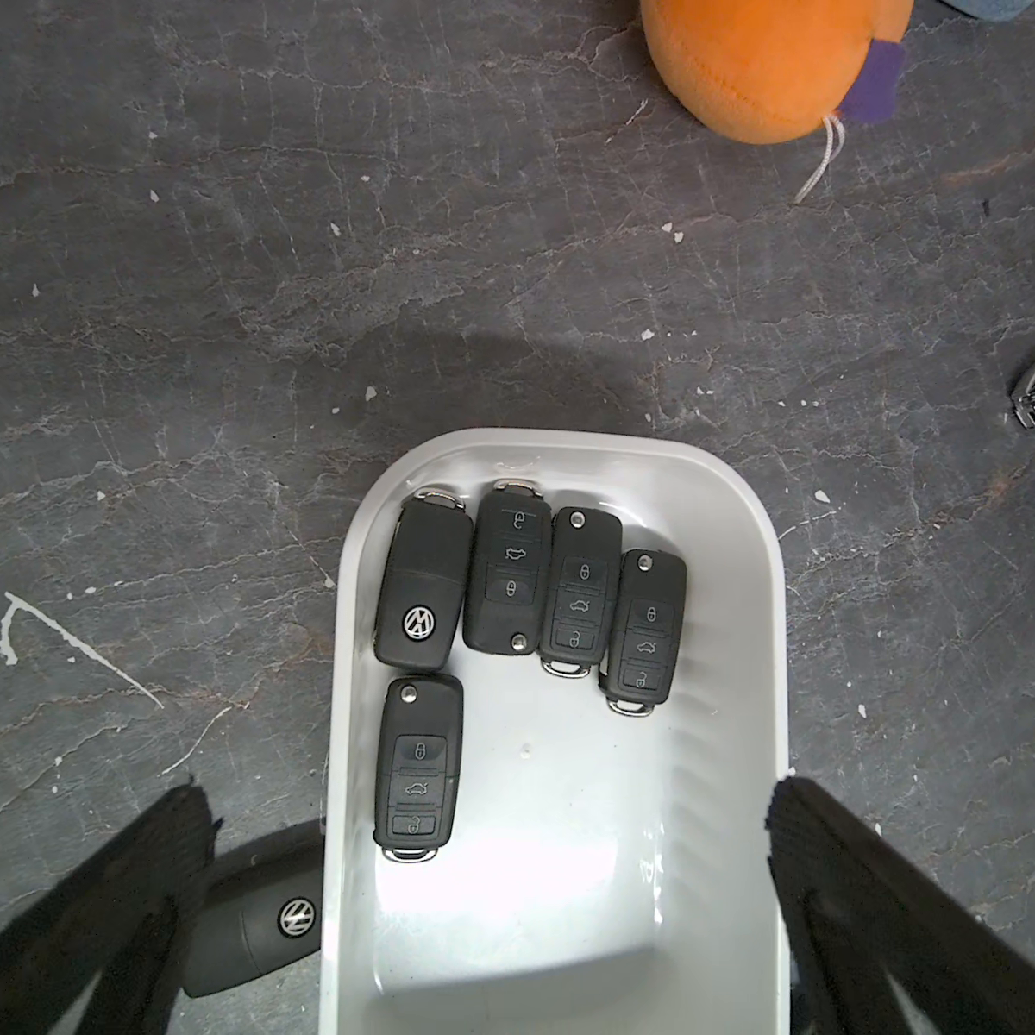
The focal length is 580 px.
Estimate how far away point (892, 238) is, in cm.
32.1
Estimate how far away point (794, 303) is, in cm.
30.4
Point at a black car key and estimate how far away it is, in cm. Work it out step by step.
Position in the image: (419, 749)
Edge pixels: (412, 861), (424, 676)
Size in the image = sqrt((424 - 412)**2 + (861 - 676)**2) = 185 px
Real size ~ 7.1 cm
Depth = focal length * real size / size in the image = 580 * 7.1 / 185 = 22.3 cm
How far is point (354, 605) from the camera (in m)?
0.18
